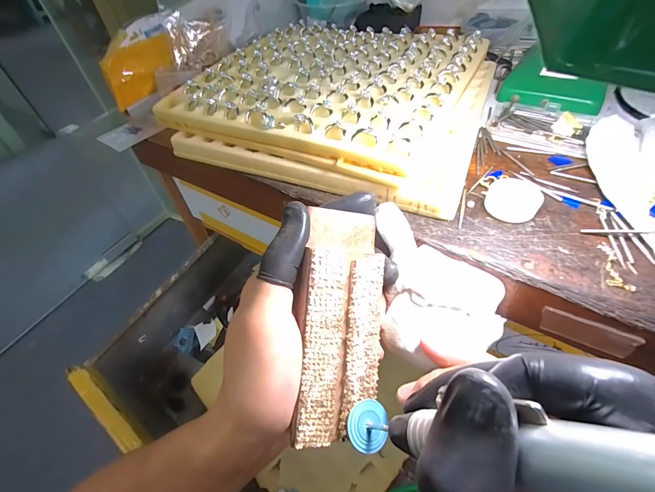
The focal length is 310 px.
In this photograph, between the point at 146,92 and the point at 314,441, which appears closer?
the point at 314,441

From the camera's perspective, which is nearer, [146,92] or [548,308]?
[548,308]

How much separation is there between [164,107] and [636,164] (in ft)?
1.286

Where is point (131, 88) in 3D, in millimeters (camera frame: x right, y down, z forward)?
(-216, -173, 337)

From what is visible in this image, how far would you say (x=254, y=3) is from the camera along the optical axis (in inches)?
16.26

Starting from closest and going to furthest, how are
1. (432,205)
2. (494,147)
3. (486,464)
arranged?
(486,464), (432,205), (494,147)

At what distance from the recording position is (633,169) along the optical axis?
0.713 feet

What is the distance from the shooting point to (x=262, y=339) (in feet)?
0.483

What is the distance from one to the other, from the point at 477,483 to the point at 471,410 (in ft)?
0.057

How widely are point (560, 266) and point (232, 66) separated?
351mm

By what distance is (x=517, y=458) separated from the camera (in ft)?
0.283

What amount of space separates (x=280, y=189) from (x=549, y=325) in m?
0.208

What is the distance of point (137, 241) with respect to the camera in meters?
1.460

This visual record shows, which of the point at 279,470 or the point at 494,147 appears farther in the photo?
the point at 279,470

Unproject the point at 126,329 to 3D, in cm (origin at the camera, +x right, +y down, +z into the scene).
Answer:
(-26.0, 10.8, 39.7)

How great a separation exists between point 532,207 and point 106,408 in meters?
0.443

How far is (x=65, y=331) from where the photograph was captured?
4.087 ft

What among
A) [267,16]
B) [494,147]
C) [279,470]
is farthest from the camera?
[267,16]

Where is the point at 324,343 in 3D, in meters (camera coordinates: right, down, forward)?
(-0.002, 0.053, 0.165)

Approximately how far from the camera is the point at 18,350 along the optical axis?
3.772 ft

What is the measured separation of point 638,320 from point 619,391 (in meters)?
0.111

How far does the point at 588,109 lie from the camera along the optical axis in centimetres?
28.4

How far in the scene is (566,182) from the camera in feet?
0.745
